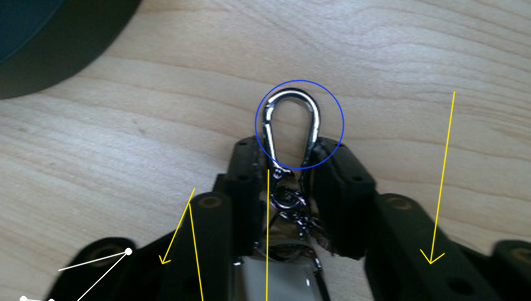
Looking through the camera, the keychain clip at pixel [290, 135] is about ten centimetres away.
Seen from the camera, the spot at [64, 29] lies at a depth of eight centimetres.
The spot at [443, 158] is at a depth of eleven centimetres.
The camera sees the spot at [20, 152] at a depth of eleven centimetres.
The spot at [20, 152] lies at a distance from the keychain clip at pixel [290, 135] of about eleven centimetres.
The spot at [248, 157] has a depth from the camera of eight centimetres.
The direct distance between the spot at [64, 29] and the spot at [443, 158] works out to fourteen centimetres.
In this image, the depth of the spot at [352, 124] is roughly eleven centimetres.
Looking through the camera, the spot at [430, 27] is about ten centimetres away.
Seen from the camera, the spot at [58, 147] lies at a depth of eleven centimetres.
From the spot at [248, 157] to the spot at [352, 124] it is five centimetres.
